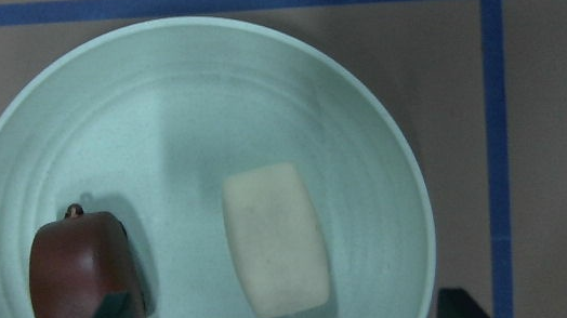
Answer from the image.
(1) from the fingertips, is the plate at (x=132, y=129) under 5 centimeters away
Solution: No
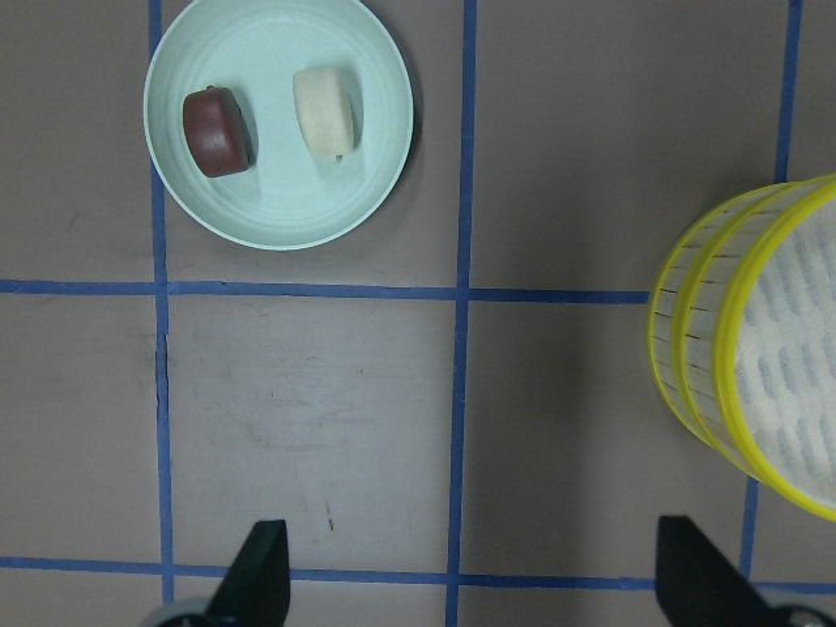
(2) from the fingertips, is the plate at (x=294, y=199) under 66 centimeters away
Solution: Yes
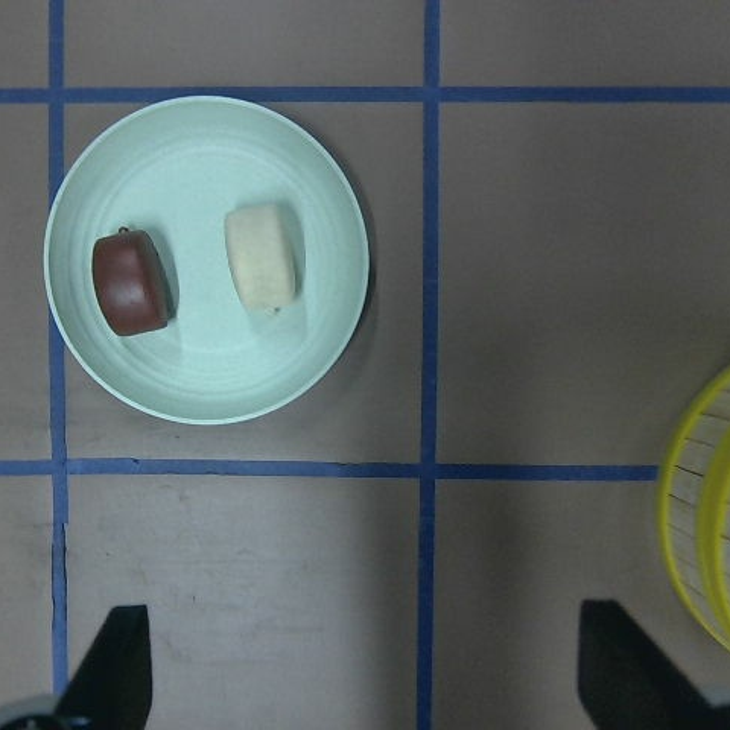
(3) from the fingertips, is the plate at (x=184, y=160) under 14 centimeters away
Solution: No
